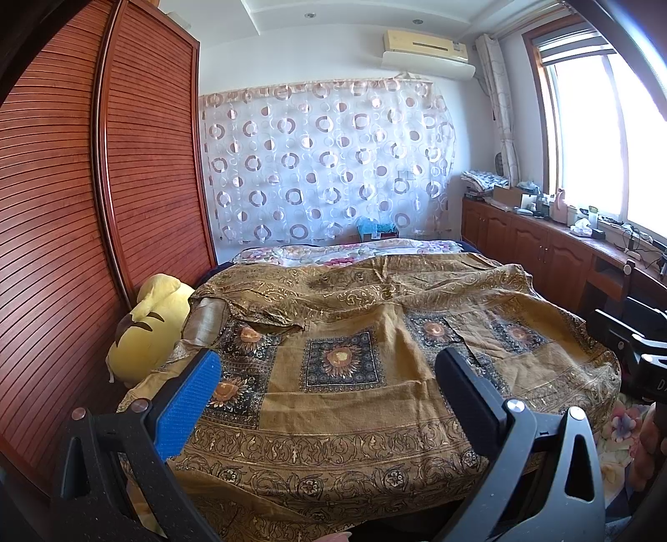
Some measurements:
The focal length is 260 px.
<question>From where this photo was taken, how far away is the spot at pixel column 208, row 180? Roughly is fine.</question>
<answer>2.0 m.</answer>
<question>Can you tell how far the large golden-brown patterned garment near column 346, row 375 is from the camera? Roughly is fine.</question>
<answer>0.3 m.</answer>
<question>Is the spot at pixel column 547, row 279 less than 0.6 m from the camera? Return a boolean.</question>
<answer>False</answer>
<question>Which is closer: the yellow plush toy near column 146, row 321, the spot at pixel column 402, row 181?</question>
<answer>The yellow plush toy near column 146, row 321.</answer>
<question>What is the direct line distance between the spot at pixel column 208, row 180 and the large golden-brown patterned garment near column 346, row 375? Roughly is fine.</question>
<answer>2.3 m.</answer>
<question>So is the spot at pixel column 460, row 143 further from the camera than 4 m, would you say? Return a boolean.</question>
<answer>False</answer>
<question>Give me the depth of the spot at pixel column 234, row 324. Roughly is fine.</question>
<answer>0.4 m.</answer>
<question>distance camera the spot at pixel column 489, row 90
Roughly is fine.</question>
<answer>1.5 m.</answer>
